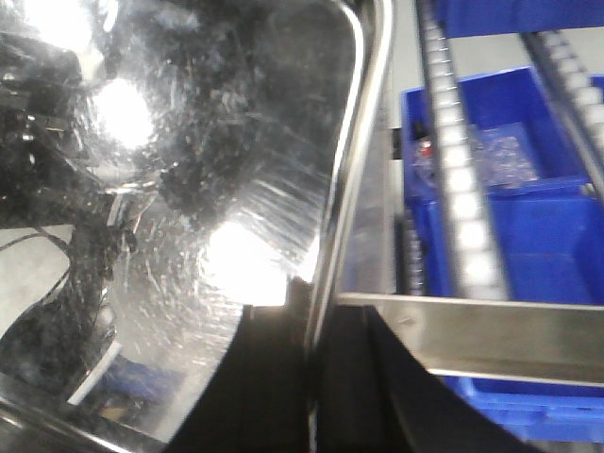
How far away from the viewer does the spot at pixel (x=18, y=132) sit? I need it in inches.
I'd say 9.9 in.
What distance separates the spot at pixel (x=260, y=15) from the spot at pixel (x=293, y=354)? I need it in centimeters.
They're about 15.1 cm apart.
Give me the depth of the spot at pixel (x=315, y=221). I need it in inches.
Its depth is about 7.8 in.
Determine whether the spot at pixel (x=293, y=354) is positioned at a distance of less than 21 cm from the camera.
yes
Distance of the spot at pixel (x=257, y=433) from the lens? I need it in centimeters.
That's 7.1 cm.
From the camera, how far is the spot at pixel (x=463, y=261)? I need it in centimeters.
The camera is 38.3 cm from the spot at pixel (x=463, y=261).
